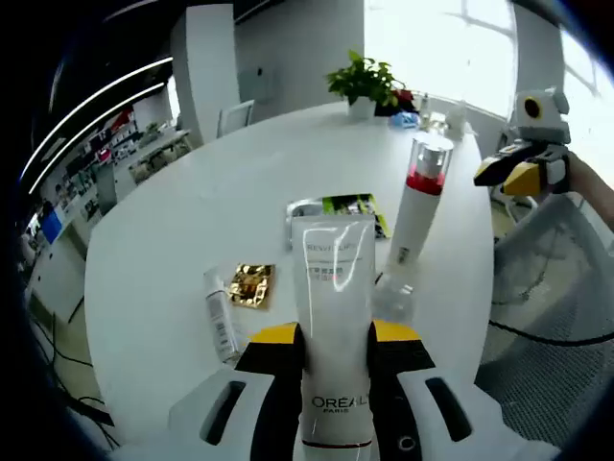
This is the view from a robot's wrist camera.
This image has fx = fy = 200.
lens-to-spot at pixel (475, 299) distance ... 0.208 metres
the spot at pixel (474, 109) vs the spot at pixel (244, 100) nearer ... the spot at pixel (474, 109)
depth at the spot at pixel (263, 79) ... 2.196 metres
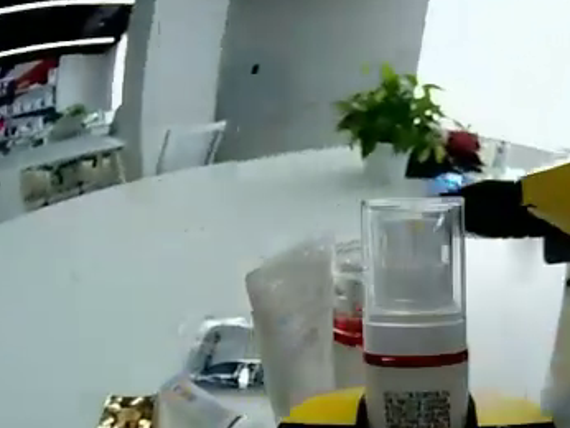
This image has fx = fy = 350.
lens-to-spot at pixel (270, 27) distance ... 2.941 metres
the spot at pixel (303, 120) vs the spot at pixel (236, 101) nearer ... the spot at pixel (303, 120)
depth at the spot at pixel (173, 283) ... 0.486 metres
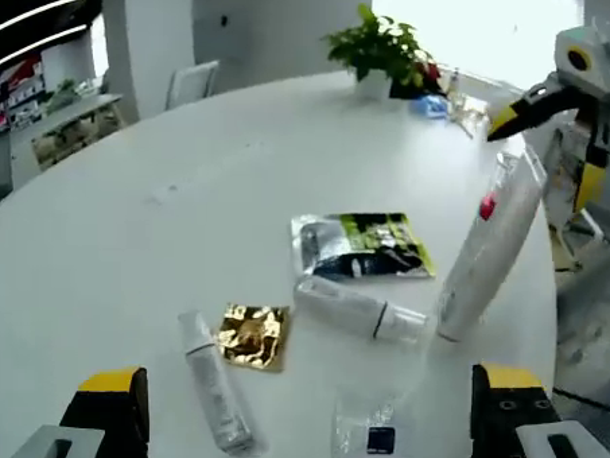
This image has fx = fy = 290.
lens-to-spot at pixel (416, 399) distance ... 0.188 metres
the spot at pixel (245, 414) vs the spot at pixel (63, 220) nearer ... the spot at pixel (245, 414)
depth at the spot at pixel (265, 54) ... 2.416 metres
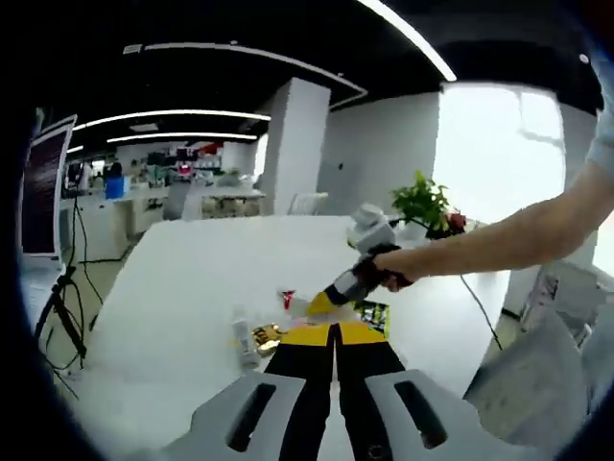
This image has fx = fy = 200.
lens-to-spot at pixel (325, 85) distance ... 2.605 metres
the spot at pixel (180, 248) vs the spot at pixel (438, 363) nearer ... the spot at pixel (438, 363)
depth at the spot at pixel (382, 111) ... 2.566 metres
